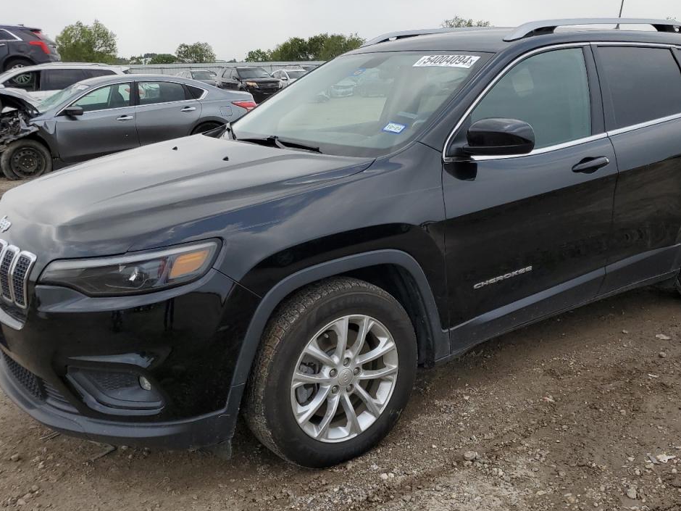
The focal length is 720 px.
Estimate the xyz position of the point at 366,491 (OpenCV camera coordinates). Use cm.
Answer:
(11, 95, 291)

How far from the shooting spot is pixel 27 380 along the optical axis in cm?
296

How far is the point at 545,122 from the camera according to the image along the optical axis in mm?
3623

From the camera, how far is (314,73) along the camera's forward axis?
14.5 ft

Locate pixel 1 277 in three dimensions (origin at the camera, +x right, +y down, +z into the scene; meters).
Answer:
(-1.32, 0.08, 2.90)

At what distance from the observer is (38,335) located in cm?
270

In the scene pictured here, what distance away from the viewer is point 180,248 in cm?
261

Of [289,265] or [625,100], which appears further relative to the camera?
[625,100]

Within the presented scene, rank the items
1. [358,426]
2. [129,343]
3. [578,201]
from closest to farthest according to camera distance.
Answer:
[129,343]
[358,426]
[578,201]

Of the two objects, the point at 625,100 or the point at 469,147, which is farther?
the point at 625,100

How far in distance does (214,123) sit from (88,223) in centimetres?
905

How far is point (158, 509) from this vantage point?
289 centimetres

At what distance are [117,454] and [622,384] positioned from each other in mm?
2516

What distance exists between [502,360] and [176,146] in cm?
214

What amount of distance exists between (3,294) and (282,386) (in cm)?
115

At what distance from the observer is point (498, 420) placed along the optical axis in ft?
11.2

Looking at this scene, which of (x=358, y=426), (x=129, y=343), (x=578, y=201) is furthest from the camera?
(x=578, y=201)

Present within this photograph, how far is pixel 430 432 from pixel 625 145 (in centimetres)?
191

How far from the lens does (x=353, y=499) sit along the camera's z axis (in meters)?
2.87

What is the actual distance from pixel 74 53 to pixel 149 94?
68.5m

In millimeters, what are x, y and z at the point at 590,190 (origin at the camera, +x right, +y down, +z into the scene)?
(1303, -337, 3686)

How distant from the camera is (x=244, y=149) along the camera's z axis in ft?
11.7

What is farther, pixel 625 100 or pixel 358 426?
pixel 625 100
